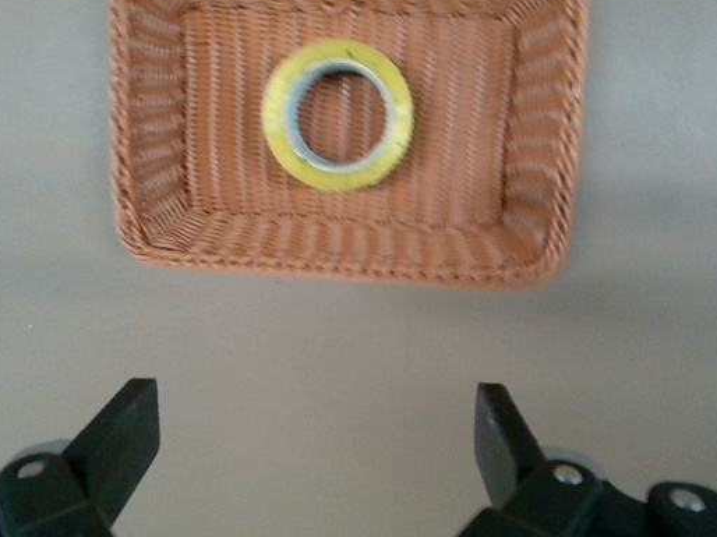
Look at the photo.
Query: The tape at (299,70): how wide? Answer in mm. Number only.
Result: 112
